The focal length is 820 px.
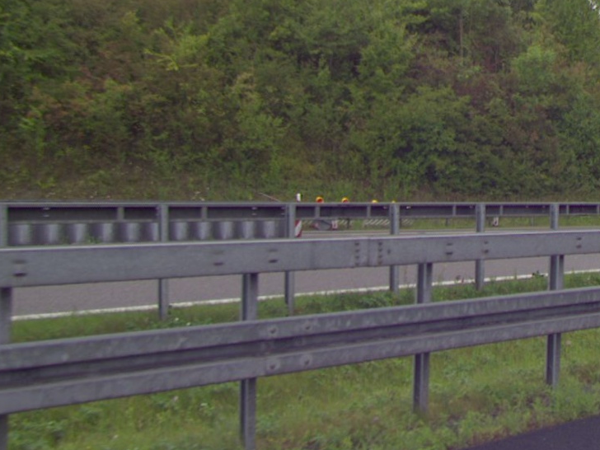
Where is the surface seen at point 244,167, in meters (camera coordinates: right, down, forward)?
(-2.13, -2.26, 34.16)

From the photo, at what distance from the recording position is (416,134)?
35.9 metres

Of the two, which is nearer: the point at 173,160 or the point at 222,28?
the point at 173,160

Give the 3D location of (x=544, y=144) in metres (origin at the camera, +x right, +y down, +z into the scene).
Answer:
(11.82, -3.73, 38.38)

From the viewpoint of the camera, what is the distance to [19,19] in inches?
1337

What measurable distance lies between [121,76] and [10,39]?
467 cm

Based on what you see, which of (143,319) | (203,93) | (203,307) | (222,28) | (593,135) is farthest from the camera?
(593,135)

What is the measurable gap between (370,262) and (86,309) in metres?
4.27

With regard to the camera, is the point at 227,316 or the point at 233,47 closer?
the point at 227,316

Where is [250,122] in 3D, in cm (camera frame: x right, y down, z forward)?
(-191, -402, 3406)

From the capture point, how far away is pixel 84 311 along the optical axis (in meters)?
8.33

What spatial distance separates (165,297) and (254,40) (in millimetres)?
31417

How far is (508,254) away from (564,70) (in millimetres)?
37282

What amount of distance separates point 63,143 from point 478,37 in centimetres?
2220

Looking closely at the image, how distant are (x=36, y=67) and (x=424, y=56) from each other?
1757 centimetres

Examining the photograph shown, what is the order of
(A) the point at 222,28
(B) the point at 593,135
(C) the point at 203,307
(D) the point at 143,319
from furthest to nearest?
1. (B) the point at 593,135
2. (A) the point at 222,28
3. (C) the point at 203,307
4. (D) the point at 143,319

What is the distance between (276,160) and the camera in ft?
113

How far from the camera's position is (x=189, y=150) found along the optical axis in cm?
3433

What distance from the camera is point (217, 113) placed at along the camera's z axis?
34.4 m

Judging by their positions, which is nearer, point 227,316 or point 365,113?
point 227,316

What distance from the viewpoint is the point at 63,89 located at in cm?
3383

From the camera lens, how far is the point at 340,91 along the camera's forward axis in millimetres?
37536

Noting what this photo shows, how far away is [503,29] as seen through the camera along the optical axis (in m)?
44.2
